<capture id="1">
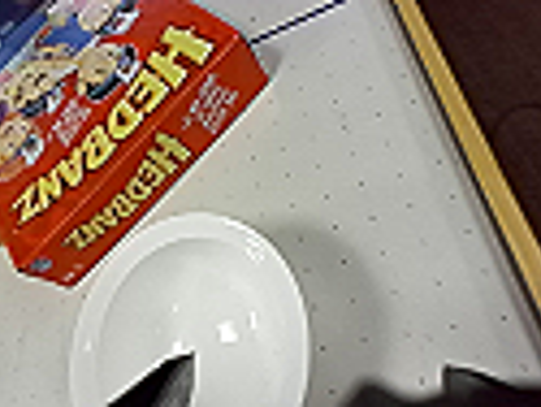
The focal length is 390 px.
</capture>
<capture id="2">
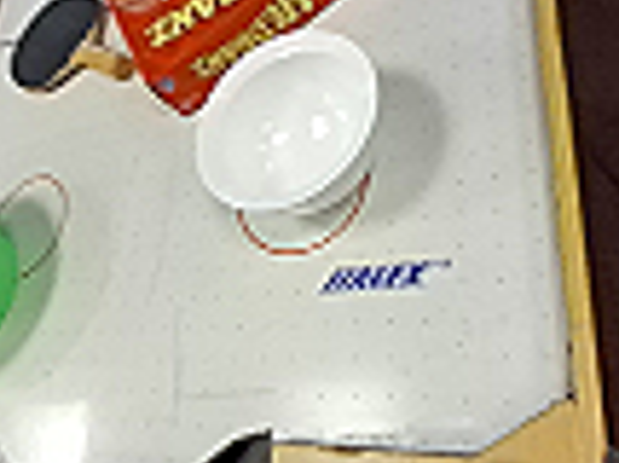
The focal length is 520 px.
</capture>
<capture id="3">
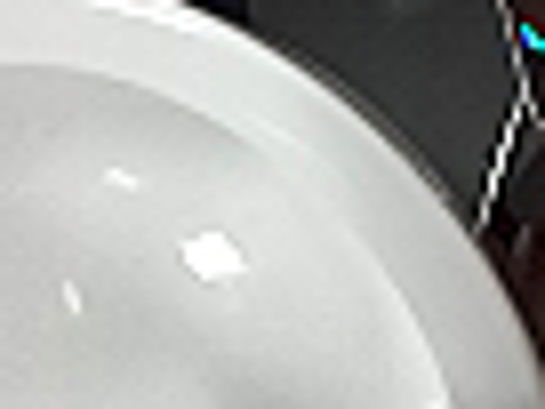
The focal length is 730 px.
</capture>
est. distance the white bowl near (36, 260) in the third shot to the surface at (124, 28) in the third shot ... 6.5 centimeters
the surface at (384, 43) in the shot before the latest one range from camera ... 44.3 centimeters
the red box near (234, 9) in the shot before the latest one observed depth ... 47.3 centimeters
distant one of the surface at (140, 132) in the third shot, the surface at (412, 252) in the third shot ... The surface at (140, 132) in the third shot
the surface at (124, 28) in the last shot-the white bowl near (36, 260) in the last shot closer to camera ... The surface at (124, 28) in the last shot
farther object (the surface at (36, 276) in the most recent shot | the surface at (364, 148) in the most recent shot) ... The surface at (36, 276) in the most recent shot
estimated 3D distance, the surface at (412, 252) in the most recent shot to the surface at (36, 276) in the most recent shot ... 9.4 centimeters
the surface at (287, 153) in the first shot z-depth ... 30.0 centimeters
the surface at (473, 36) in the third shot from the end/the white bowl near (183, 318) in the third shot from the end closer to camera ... The white bowl near (183, 318) in the third shot from the end
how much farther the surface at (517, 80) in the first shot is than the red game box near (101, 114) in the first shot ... 65.3 centimeters
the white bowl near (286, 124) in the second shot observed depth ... 43.0 centimeters
